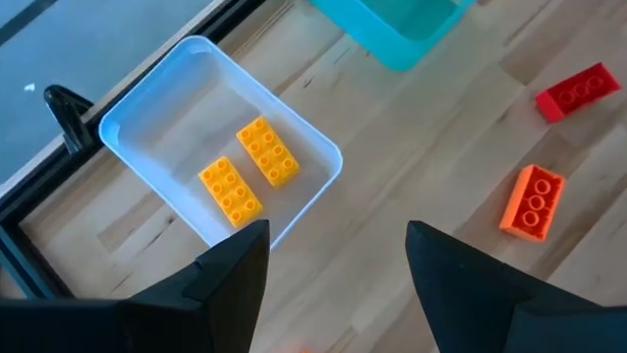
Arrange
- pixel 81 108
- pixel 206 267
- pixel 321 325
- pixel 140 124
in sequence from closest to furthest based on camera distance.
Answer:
1. pixel 206 267
2. pixel 321 325
3. pixel 140 124
4. pixel 81 108

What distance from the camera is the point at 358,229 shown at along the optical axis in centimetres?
31.9

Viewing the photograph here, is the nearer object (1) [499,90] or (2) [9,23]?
(1) [499,90]

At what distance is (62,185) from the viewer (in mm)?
341

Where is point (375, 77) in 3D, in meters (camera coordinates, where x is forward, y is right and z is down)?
(0.351, 0.066, -0.105)

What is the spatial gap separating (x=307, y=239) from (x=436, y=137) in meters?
0.165

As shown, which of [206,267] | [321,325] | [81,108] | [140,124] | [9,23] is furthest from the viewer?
[9,23]

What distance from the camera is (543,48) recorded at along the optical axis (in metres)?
0.350

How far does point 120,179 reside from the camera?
1.116 feet

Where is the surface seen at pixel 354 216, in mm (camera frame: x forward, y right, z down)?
(322, 40, 39)

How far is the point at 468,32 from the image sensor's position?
0.358 metres

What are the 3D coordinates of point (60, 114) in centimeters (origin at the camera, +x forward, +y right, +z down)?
(31.2, -24.2, -5.9)

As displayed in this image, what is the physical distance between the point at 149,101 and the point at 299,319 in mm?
249

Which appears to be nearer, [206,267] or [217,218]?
[206,267]

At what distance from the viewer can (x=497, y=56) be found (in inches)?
13.80

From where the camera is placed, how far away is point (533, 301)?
0.059m

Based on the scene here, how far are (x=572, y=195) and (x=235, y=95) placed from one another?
1.157 feet

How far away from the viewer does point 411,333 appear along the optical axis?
11.71 inches

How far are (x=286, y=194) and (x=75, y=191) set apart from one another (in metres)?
0.220

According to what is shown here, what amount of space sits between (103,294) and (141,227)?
0.238ft

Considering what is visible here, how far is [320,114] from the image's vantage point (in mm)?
345

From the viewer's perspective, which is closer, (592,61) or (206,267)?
(206,267)

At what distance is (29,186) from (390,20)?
41.6 cm
